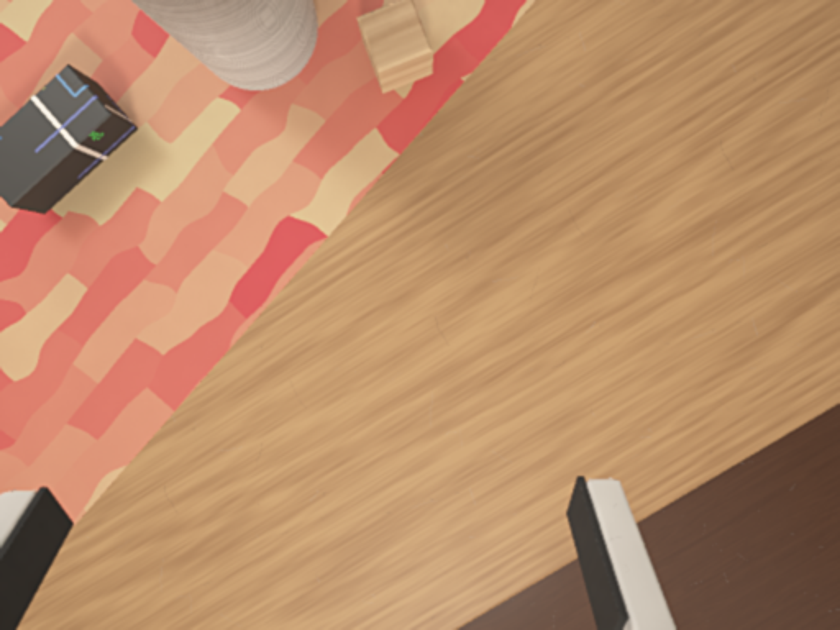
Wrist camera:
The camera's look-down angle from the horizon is 87 degrees.
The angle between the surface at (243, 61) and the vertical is 3 degrees.
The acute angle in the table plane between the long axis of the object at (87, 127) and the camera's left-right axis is 41 degrees.
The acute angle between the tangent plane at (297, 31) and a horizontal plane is 87 degrees.
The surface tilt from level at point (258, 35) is 87 degrees.
